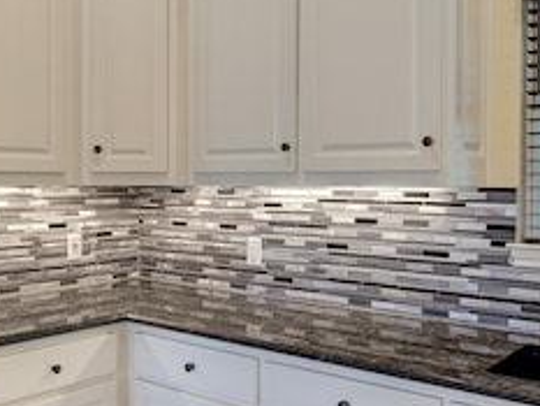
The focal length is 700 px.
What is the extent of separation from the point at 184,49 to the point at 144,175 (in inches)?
19.2

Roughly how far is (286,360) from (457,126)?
32.8 inches

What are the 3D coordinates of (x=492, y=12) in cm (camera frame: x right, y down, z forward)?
(69, -60, 223)

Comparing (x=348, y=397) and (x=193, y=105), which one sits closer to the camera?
(x=348, y=397)

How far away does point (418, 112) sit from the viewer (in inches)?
80.9

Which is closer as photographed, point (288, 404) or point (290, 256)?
point (288, 404)

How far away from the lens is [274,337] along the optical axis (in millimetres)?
2092

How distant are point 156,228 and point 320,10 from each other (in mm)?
1320

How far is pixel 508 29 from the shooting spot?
221 cm

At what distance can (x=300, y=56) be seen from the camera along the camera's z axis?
7.45 ft

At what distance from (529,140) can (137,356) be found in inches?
57.7

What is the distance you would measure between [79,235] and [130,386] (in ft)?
2.45

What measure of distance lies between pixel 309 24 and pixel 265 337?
996 millimetres

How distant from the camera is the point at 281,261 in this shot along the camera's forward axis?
270 centimetres

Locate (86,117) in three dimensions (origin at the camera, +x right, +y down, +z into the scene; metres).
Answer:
(-0.67, -0.31, 2.48)

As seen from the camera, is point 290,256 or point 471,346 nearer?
point 471,346

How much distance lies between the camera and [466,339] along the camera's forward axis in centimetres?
213

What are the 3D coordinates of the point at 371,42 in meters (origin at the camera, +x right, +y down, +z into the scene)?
(0.30, -0.49, 2.13)

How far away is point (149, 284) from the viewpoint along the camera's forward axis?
10.3ft

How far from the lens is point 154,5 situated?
254 cm

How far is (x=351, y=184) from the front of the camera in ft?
7.25
